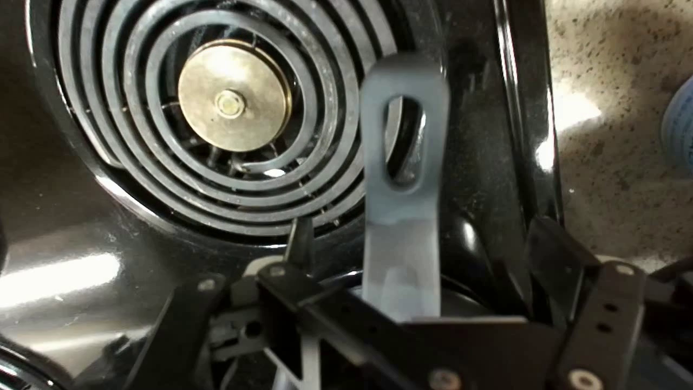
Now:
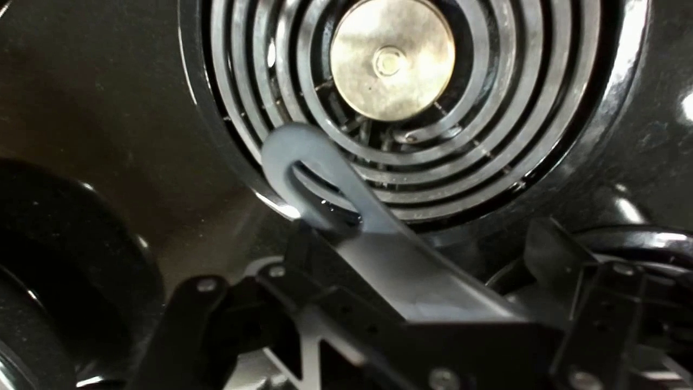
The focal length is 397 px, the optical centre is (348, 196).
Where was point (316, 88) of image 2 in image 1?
[162, 106]
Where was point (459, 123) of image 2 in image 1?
[288, 166]
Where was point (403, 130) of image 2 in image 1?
[240, 160]
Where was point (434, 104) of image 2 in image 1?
[269, 144]
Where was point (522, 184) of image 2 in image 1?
[334, 223]
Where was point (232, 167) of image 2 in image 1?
[75, 153]
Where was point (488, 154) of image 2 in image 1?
[309, 195]
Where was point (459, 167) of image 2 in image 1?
[284, 200]
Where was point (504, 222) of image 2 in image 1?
[319, 249]
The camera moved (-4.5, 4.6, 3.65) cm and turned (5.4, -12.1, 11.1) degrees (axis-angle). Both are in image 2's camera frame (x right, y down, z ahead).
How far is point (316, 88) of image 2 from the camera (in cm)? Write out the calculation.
Match in image 1: (162, 106)
Lens distortion: small
Corrected for the turn = (162, 106) rotated by (-5.4, 12.1, -11.1) degrees = (249, 176)
Parallax in y = 176 - 88 = 88 px
Pixels from centre = 176 - 196 = -20 px
Depth = (focal length * move down - pixels from centre * move ahead) / parallax = (397 * 4.6 - (-20) * 3.65) / 88 = (1826.2 - (-73)) / 88 = 1899.2 / 88 = 21.6 cm
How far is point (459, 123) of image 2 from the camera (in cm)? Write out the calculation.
Match in image 1: (288, 166)
Lens distortion: small
Corrected for the turn = (288, 166) rotated by (-5.4, 12.1, -11.1) degrees = (371, 207)
Parallax in x = 371 - 459 = -88 px
Pixels from centre = 371 - 348 = 23 px
Depth = (focal length * move right - pixels from centre * move ahead) / parallax = (397 * (-4.5) - 23 * 3.65) / (-88) = (-1786.5 - 83.95) / (-88) = -1870.45 / (-88) = 21.3 cm
